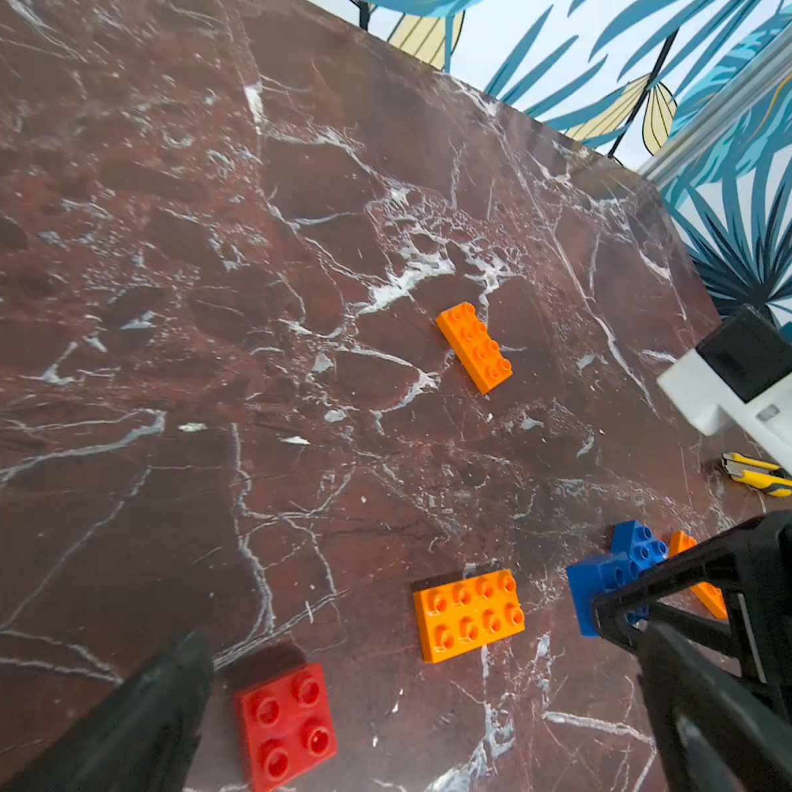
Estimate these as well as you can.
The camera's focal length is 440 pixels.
gripper has to go right for the orange brick seen at <471, 614>?
yes
gripper has to go right for the red square plastic brick seen at <282, 711>?
no
Is the orange brick seen at <471, 614> beyond where the jaws end up after a 20cm advance along their pointing direction?
no
wrist view, how much up or down to line the jaws with the red square plastic brick seen at <282, 711> (cm)? Round it. Just the number. Count down as positive.
9
fingertips to the red square plastic brick seen at <282, 711>, forward component along the gripper's axis only (cm)? Round it. Just the number.
4
